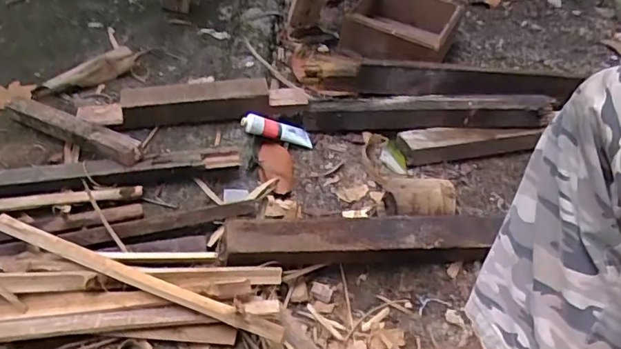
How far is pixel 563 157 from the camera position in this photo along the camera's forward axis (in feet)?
1.51

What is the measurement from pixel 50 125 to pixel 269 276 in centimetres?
44.2

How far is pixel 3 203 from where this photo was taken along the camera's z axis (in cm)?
75.4

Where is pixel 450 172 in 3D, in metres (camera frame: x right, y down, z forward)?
(0.265, -0.003, 0.991)

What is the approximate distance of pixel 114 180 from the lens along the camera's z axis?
80.2cm

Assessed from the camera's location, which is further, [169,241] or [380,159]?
[380,159]

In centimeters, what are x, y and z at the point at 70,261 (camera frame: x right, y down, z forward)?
(-29.7, 10.8, 65.0)

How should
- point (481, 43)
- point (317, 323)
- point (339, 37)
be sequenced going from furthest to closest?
point (481, 43)
point (339, 37)
point (317, 323)

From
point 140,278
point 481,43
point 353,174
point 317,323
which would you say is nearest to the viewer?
point 140,278

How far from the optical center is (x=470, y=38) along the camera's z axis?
4.414 ft

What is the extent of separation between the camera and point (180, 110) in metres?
0.91

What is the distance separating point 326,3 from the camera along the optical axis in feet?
4.39

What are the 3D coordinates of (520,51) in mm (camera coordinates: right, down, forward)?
(531, -311, 1327)

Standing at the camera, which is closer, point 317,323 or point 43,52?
point 317,323

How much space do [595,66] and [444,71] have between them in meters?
0.61

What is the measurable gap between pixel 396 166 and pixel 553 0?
3.314 feet

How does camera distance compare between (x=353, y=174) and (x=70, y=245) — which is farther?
(x=353, y=174)

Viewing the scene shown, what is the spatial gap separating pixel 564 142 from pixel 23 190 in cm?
71.6

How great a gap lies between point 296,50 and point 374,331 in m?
0.68

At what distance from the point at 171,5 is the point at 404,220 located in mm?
743

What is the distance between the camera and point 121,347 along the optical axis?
0.64m

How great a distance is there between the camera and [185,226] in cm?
75.5

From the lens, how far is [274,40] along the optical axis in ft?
3.84
